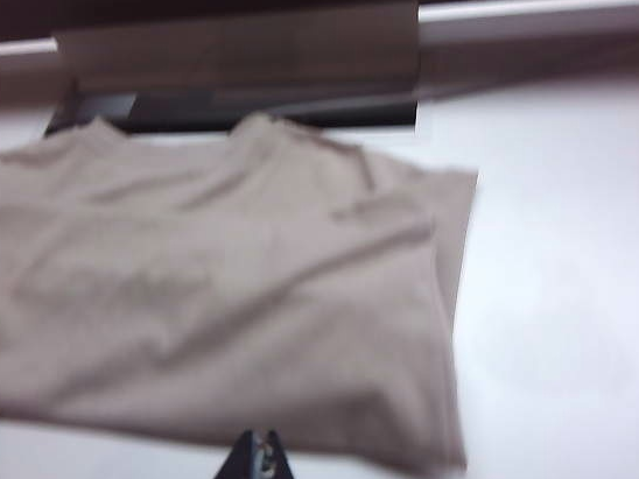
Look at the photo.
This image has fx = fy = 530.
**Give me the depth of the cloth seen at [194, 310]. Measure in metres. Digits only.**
0.352

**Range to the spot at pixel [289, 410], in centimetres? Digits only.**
30.5

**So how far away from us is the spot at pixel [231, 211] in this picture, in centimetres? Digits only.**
42.7

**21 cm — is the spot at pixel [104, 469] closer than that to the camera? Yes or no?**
no

